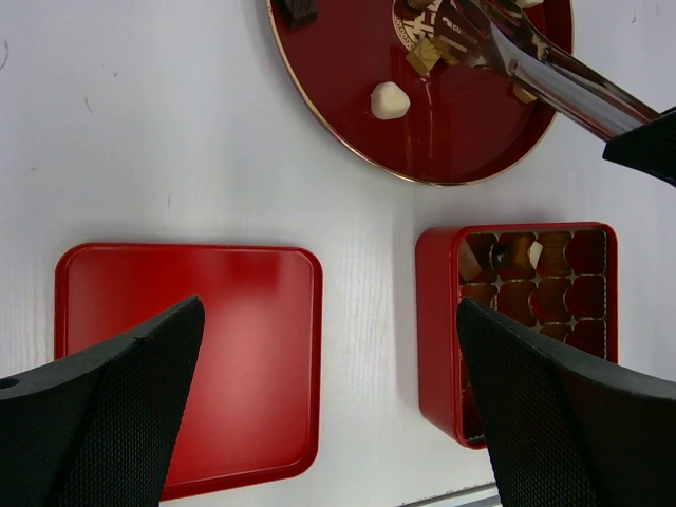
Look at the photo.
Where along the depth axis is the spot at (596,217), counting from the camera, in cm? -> 45.3
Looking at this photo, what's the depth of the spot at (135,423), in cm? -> 9.8
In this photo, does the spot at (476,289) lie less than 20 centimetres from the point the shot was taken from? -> nope
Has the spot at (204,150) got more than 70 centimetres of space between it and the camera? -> nope
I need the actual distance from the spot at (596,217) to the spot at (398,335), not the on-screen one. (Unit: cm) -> 26.9
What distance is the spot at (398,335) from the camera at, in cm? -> 37.1
